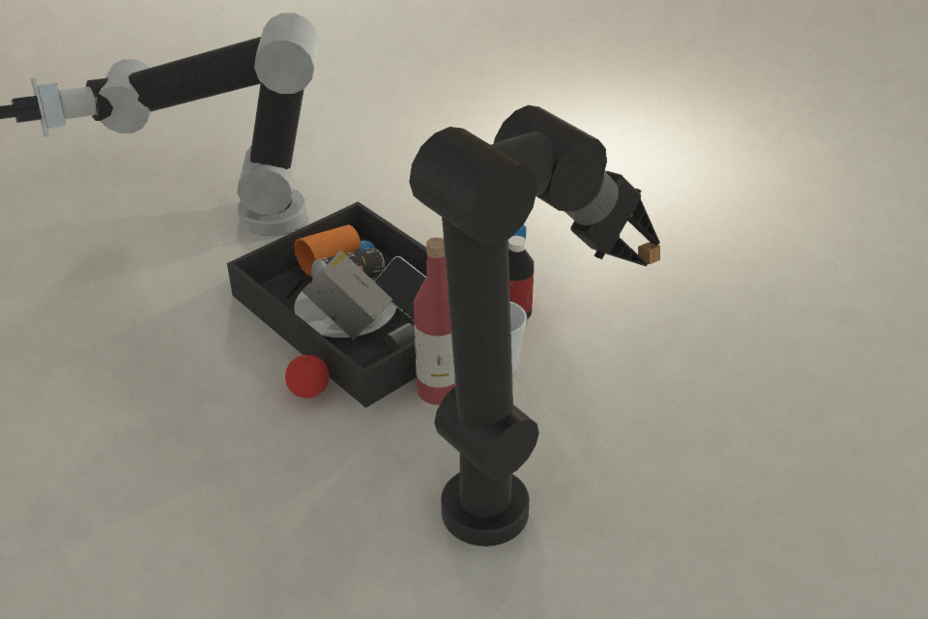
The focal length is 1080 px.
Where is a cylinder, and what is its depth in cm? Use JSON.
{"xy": [400, 337], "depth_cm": 186.1}
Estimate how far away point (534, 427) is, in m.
1.467
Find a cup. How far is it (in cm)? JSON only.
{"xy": [325, 246], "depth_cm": 197.6}
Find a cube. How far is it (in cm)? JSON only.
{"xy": [650, 252], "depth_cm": 152.4}
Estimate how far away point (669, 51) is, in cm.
278.2
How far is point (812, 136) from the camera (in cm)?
244.9
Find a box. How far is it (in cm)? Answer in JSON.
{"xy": [347, 295], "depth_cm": 181.6}
